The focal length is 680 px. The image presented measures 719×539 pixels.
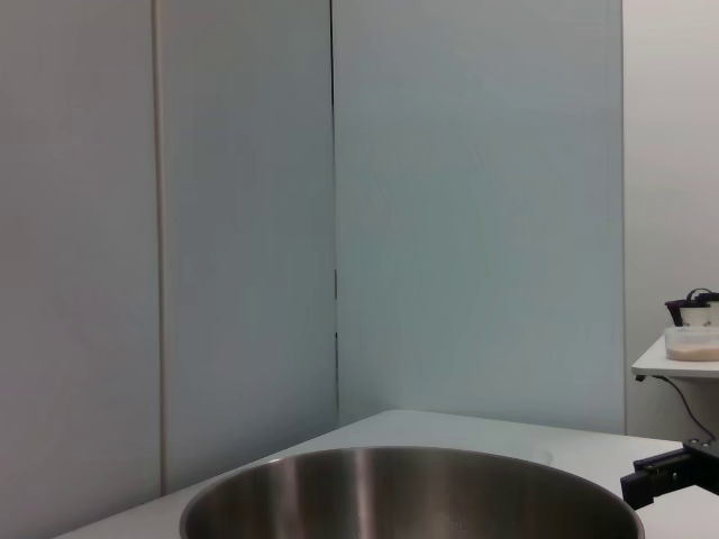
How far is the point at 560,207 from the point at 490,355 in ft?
0.685

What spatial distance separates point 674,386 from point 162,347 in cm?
177.8

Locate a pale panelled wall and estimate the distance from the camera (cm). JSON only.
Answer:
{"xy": [224, 224], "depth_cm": 74.1}

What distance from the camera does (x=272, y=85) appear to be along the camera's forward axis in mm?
832

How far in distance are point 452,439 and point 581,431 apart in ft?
0.512

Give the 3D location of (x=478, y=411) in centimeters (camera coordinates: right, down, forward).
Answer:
(16.5, 18.3, 90.0)

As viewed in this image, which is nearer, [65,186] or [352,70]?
[65,186]

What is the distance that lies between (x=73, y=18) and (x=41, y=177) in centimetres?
13.6

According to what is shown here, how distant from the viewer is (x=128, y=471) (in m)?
0.610

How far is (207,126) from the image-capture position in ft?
2.341

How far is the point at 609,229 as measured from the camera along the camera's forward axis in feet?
2.691

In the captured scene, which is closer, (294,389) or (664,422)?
(294,389)

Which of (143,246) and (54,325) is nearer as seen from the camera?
(54,325)

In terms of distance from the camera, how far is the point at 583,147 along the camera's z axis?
83.1 cm

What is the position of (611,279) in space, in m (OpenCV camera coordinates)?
(0.309, 0.008, 0.820)

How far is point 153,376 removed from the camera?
25.13 inches

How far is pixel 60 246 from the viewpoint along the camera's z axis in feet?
1.782

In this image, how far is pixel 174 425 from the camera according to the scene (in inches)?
26.13
